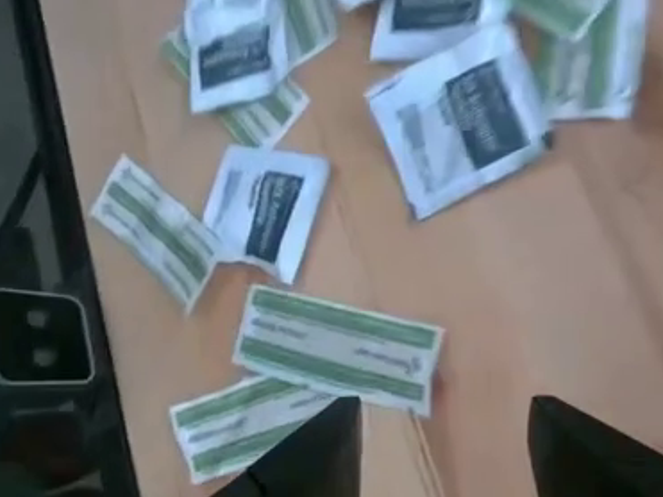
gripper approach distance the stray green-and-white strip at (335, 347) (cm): 10.2
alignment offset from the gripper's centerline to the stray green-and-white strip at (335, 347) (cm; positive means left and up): [3.4, -3.1]
